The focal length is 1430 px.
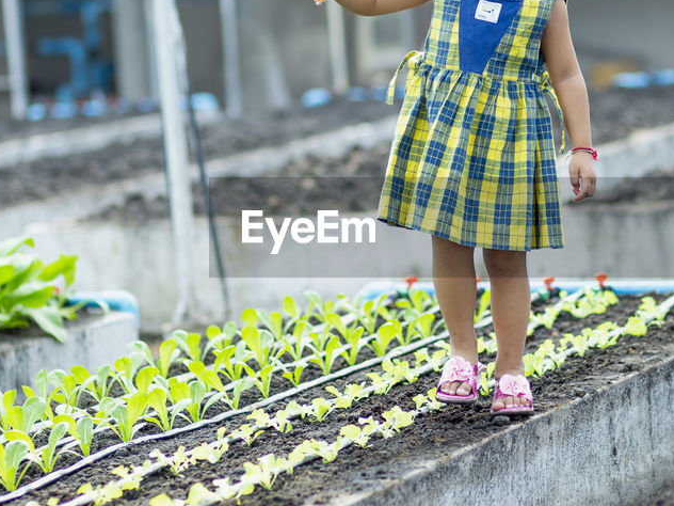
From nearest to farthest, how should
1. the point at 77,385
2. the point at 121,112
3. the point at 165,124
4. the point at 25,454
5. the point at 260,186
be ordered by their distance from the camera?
the point at 25,454 → the point at 77,385 → the point at 165,124 → the point at 260,186 → the point at 121,112

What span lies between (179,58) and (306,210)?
958 mm

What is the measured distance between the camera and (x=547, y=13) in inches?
117

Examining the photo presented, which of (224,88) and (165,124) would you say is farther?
(224,88)

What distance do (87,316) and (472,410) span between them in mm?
1630

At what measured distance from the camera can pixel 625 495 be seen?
10.6 ft

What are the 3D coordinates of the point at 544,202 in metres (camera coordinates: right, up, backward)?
(0.43, 0.11, -2.97)

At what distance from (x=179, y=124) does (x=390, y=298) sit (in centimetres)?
148

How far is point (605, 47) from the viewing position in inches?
505

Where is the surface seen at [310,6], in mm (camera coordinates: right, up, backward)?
(-223, 2104, -12243)

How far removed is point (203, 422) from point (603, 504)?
2.97 feet

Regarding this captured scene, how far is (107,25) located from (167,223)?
9061 mm

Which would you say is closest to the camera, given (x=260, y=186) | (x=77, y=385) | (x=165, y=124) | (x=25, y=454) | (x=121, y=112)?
(x=25, y=454)

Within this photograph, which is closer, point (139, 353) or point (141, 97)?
point (139, 353)

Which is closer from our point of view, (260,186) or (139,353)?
(139,353)

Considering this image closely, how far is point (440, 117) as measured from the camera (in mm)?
2968

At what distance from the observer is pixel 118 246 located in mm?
5916

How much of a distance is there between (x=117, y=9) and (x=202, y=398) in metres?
11.1

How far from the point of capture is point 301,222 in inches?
227

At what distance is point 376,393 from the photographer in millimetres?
3319

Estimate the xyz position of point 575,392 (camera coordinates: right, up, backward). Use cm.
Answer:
(53, -31, -316)

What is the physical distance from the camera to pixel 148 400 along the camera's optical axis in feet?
10.2

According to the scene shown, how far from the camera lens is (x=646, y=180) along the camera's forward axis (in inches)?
240
